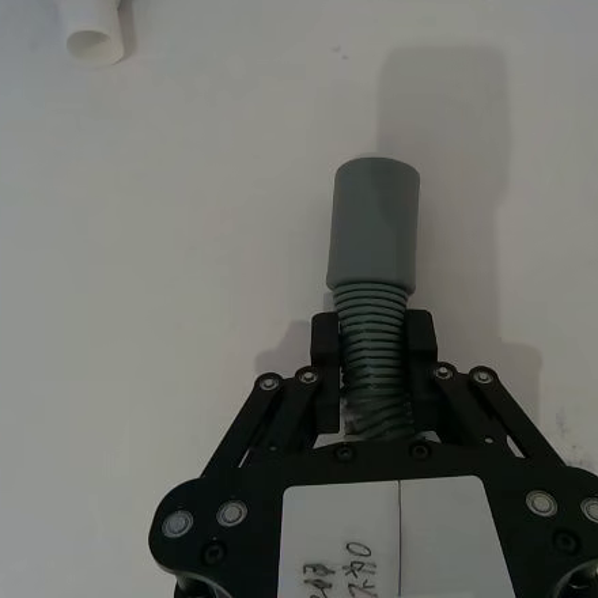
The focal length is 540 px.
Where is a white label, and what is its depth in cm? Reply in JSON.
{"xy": [397, 537], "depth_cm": 10.4}
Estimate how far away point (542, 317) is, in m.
0.168
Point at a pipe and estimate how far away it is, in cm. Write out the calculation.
Position in the image: (373, 224)
Edge pixels: (333, 297), (406, 298)
Apparent span = sqrt((406 - 333)**2 + (298 - 297)**2) = 73 px
True span ~ 2.3 cm
Depth = focal length * true span / apparent span = 540 * 2.3 / 73 = 17.0 cm
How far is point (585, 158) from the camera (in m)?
0.175
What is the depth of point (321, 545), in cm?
10.4
